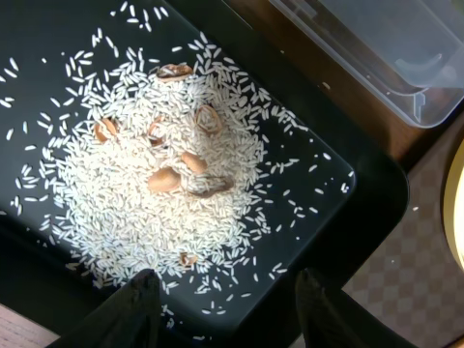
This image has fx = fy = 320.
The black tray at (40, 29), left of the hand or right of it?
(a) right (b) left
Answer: b
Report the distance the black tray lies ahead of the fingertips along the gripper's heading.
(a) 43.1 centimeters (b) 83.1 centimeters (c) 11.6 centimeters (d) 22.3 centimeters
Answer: c
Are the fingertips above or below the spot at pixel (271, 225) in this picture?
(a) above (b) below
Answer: b
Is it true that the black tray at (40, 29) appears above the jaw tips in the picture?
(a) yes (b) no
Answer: a
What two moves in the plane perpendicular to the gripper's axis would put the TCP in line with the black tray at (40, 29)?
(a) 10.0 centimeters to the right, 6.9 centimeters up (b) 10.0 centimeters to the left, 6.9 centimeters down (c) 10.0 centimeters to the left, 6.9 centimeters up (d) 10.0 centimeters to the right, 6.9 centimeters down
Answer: c
